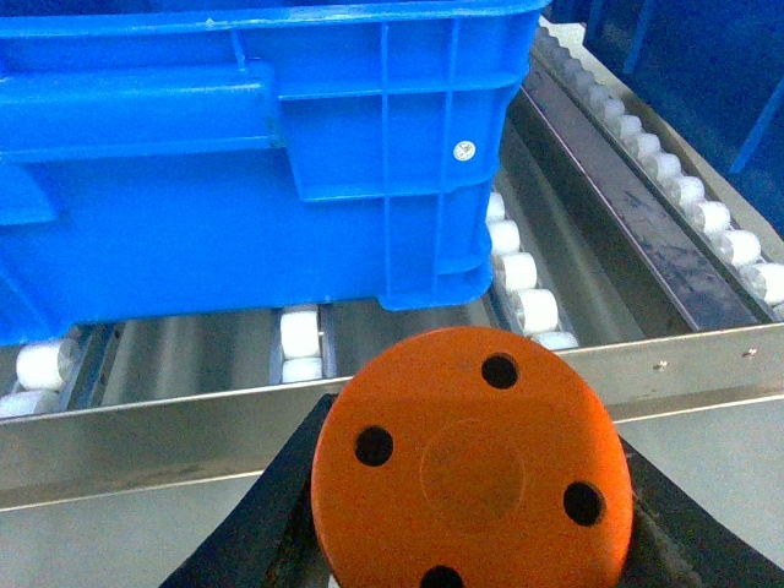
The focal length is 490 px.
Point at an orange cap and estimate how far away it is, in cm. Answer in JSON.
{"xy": [472, 472], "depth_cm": 6.6}
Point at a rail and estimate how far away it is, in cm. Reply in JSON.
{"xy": [686, 368], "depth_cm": 28.3}
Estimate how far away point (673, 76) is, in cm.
46.3
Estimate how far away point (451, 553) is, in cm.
6.3
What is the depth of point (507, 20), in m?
0.182
